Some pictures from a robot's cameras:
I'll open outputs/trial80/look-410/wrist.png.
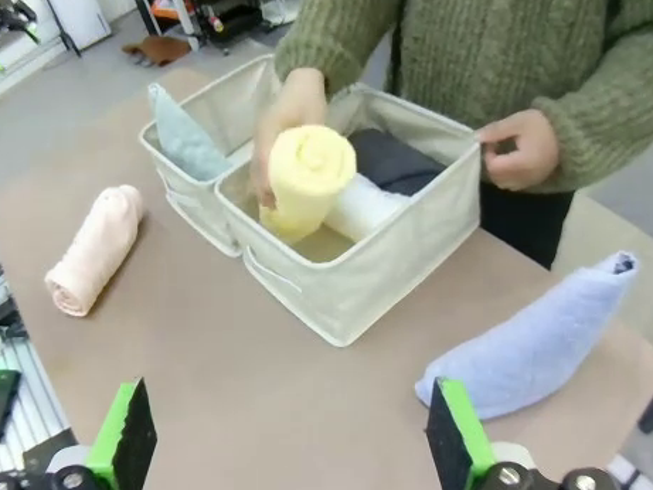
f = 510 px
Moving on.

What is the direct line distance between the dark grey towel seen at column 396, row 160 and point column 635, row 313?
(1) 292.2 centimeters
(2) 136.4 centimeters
2
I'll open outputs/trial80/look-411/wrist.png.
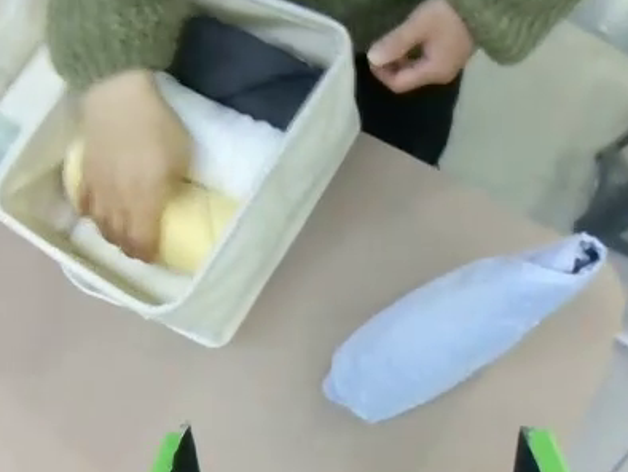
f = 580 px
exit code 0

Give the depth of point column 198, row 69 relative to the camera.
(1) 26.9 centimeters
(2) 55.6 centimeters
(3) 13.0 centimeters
2
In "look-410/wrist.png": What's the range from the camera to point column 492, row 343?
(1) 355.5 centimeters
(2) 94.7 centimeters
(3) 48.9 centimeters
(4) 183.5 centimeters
3
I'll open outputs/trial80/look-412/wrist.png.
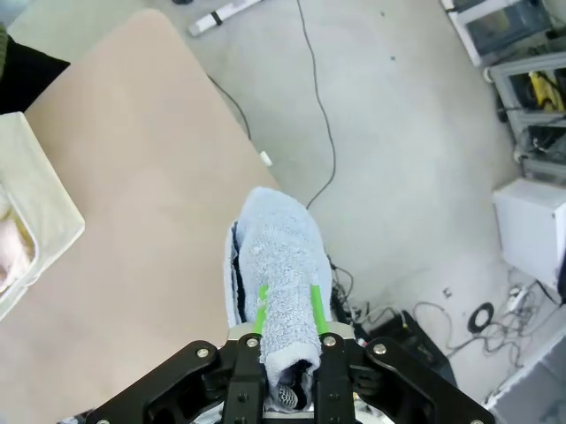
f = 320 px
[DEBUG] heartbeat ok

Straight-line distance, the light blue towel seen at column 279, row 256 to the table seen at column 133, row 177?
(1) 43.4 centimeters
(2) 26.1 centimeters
1
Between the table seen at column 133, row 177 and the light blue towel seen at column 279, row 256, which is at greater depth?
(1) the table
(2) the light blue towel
1
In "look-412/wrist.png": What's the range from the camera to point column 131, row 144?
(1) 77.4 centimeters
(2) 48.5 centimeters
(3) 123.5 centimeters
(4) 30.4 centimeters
2
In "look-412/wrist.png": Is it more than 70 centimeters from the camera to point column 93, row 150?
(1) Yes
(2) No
2
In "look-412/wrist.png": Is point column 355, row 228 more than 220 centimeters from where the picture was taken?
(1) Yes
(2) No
2
